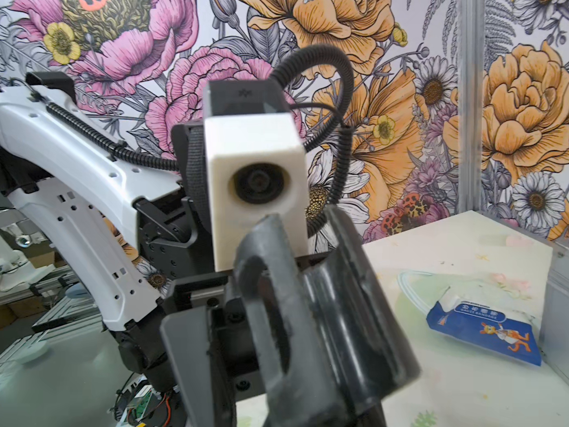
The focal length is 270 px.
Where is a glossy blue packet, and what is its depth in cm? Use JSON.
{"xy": [466, 320], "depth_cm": 40.0}
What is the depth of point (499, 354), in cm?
37.7
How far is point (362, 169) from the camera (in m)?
0.70
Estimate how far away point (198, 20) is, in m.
0.53
